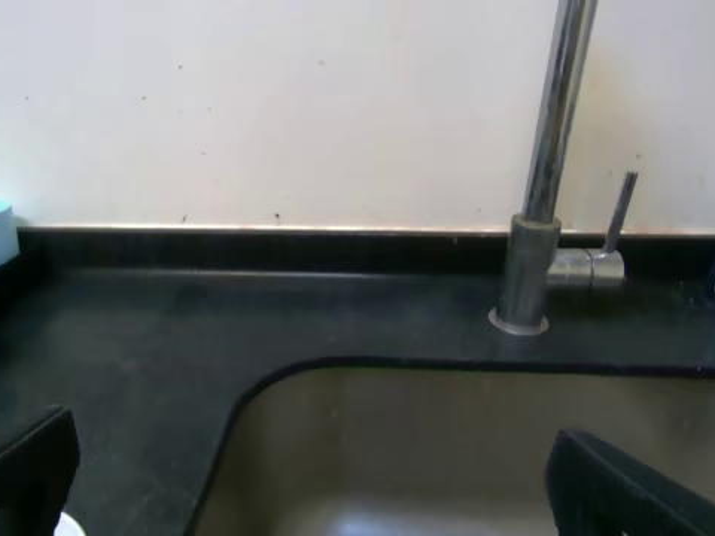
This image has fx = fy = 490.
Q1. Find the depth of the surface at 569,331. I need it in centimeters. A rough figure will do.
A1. Close to 43 cm.

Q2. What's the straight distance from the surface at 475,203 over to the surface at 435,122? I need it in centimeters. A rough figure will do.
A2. It comes to 9 cm.

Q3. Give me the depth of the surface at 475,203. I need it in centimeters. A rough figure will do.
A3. Roughly 49 cm from the viewpoint.

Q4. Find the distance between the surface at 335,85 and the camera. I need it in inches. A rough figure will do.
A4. 17 in, roughly.

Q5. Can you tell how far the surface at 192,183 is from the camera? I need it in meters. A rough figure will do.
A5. Maybe 0.48 m.

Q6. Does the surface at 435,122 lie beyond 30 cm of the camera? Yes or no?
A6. Yes

